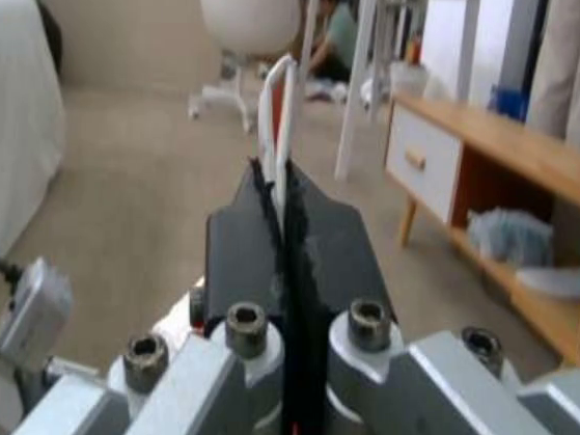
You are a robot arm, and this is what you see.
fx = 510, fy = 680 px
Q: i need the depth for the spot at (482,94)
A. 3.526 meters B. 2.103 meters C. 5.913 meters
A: A. 3.526 meters
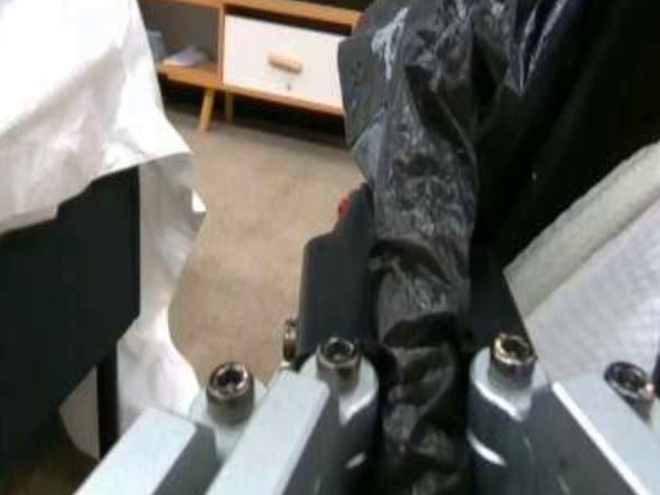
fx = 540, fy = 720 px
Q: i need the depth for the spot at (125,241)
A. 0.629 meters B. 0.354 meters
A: A. 0.629 meters
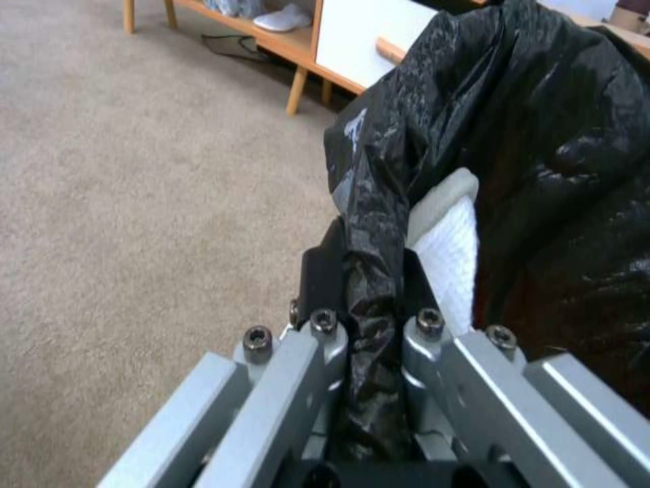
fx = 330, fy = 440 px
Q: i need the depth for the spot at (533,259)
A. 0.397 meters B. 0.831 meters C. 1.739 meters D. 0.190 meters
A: D. 0.190 meters
